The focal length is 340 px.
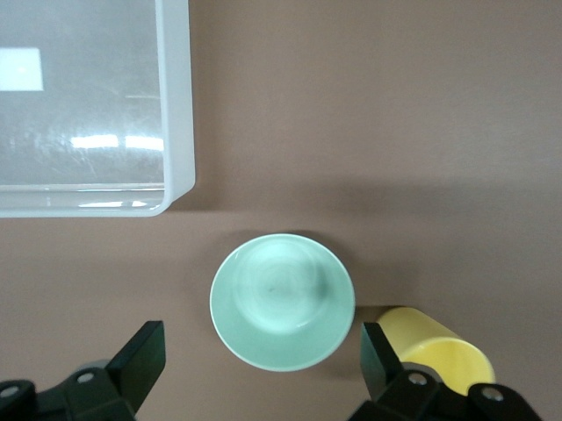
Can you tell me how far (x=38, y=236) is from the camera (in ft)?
1.030

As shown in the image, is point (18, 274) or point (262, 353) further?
point (18, 274)

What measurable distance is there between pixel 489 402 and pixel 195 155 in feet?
0.898

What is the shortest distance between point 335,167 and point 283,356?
0.174m

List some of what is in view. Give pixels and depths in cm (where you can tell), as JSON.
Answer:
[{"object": "cup", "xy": [439, 352]}, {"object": "bowl", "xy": [283, 301], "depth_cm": 32.4}]

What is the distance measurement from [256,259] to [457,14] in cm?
27.7

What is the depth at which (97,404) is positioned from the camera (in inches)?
3.48

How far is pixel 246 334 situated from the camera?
0.307 m

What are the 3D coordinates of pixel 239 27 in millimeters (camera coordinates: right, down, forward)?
(-38, -161, 291)

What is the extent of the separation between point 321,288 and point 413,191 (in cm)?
12.2

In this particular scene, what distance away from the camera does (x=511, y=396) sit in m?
0.094

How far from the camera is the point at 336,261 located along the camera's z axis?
289 millimetres

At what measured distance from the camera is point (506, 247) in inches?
12.50

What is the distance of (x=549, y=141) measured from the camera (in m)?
0.305

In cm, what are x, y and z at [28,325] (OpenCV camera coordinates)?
(-24.6, 10.8, 32.5)

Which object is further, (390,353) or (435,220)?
(435,220)

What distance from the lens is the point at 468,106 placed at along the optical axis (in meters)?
0.300

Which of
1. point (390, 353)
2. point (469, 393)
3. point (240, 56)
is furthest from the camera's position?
point (240, 56)
